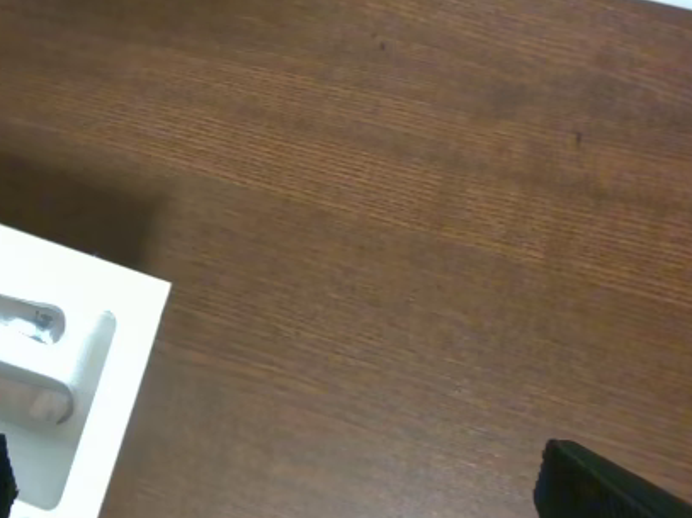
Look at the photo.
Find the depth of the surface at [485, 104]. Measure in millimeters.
The depth is 300 mm.
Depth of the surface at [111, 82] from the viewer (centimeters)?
About 28.8 cm.
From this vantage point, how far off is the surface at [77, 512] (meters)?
Roughly 0.228 m from the viewpoint.
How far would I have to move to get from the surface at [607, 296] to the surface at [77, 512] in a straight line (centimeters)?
Looks like 27.4 cm.
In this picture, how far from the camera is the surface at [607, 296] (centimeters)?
The camera is 29.7 cm from the surface at [607, 296].
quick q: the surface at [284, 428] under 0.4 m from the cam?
yes
